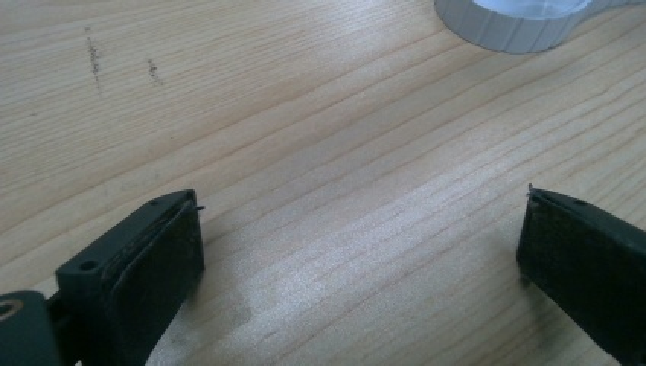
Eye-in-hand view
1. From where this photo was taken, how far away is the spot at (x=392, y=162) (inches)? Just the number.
4.3
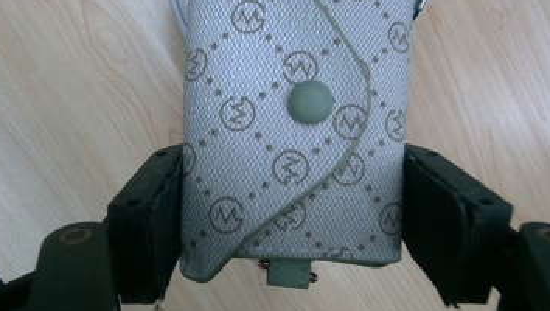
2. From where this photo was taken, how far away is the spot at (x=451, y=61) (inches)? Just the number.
10.9
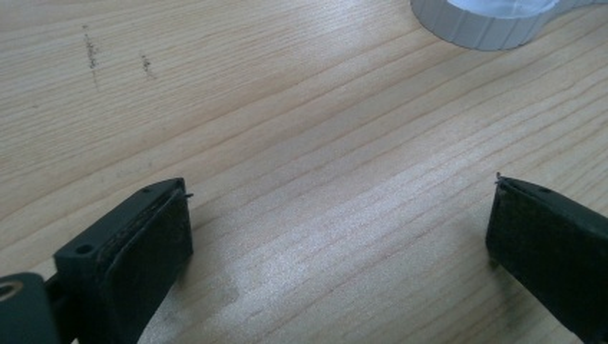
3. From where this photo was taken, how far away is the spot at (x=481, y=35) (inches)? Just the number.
4.9
